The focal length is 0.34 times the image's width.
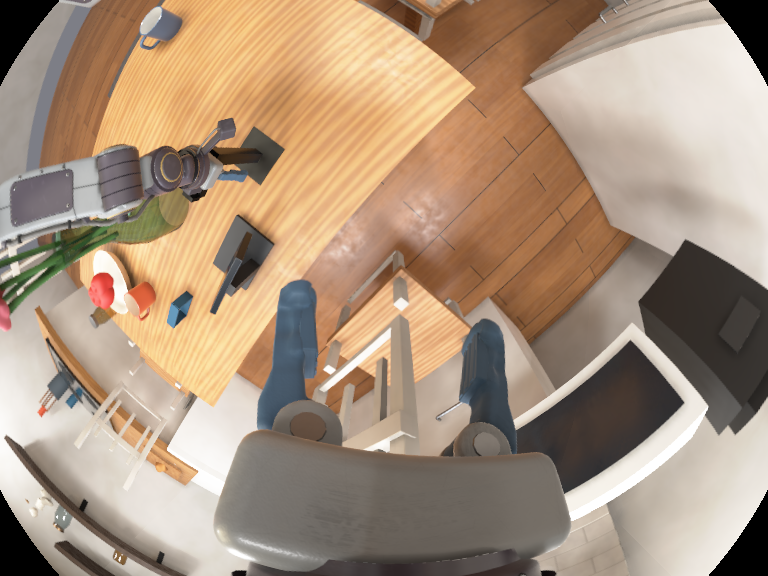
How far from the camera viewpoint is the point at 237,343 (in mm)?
724

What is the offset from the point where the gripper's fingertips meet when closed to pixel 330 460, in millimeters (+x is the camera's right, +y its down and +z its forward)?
(-14, 16, -83)

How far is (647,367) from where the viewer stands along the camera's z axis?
0.36 metres

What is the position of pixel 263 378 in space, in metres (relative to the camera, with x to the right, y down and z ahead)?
(-0.984, 0.739, 1.895)

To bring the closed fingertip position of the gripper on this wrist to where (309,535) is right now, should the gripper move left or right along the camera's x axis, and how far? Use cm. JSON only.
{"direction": "left", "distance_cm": 1.6}

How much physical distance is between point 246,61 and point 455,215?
3.791ft

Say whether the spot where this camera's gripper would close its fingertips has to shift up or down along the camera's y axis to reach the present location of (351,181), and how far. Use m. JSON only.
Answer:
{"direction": "up", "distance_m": 0.237}

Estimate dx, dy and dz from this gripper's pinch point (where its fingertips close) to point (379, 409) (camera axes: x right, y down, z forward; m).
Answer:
(-0.014, 0.218, 0.341)

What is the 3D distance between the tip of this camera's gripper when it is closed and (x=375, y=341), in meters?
0.58

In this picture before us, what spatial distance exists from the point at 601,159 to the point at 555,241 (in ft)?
1.91

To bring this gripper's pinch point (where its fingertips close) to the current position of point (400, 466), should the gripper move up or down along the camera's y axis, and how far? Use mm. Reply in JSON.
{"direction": "down", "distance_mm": 19}

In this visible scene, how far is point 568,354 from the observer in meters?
1.34

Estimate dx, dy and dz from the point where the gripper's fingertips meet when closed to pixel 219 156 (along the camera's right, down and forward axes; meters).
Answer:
(-0.277, -0.232, 0.213)

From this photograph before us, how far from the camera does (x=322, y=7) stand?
32.0 cm

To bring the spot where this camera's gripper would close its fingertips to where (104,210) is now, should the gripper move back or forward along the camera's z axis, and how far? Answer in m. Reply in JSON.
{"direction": "forward", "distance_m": 0.025}

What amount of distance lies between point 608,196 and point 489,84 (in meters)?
0.91

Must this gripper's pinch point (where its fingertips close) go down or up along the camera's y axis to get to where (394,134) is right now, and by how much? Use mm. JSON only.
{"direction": "up", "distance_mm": 325}

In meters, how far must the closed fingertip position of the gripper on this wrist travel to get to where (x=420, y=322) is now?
0.89

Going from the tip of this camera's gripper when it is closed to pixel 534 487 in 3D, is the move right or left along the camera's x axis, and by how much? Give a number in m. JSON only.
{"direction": "right", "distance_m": 0.027}

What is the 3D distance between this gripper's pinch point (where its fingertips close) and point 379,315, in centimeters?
86.6
